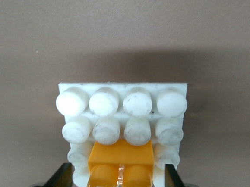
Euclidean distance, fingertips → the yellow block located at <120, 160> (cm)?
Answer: 1.5 centimeters
